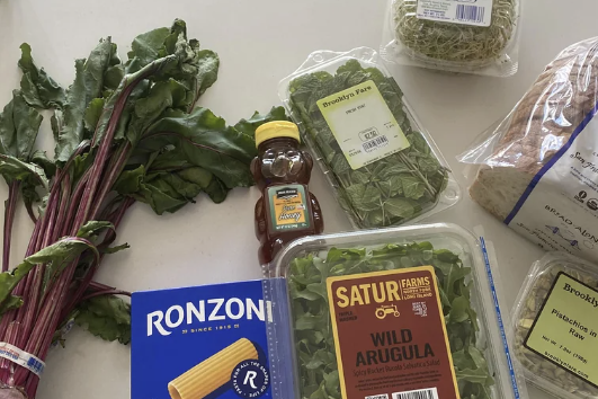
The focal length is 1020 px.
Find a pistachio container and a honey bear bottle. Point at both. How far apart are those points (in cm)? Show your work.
Pistachio container: at (586, 335), depth ≈ 76.8 cm
Honey bear bottle: at (283, 189), depth ≈ 79.3 cm
Gap in the image plane ≈ 25.4 cm
Depth gap = 79.3 - 76.8 = 2.5 cm
Distance = √(gap in the image plane² + depth gap²) = √(25.4² + 2.5²) = 25.5 cm
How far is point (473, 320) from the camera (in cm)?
74.9
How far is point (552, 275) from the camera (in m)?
0.795
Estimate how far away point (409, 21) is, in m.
0.866
